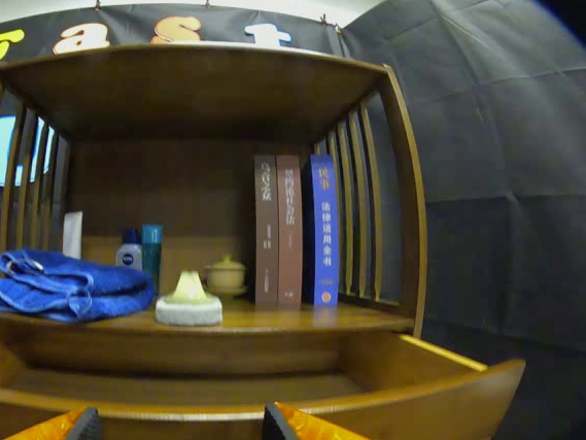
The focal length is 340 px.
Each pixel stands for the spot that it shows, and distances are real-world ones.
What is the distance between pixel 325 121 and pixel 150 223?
41.0 cm

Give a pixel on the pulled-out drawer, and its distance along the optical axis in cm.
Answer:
[186,431], 12.6 cm

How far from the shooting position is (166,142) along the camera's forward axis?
0.658 meters

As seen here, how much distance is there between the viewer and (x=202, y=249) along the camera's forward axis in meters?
0.642

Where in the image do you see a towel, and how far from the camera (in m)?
(66, 284), 0.293 m

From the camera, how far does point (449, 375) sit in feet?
0.857

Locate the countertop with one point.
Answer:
[299,316]

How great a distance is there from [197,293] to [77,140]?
513 mm

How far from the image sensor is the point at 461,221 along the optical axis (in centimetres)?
87.5

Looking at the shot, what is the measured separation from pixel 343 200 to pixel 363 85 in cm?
22.9

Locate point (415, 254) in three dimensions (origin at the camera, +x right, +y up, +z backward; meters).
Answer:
(0.149, -0.039, -0.385)

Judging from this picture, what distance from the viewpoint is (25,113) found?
1.252ft

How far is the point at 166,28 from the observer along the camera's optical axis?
3.696ft

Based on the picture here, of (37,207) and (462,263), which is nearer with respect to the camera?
(37,207)

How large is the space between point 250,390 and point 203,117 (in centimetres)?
51.4

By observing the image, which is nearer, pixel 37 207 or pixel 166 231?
pixel 37 207

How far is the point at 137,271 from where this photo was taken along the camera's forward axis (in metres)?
0.397

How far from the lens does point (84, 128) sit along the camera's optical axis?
0.541 m

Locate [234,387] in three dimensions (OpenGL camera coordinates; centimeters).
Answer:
(-6.2, -23.9, -37.0)
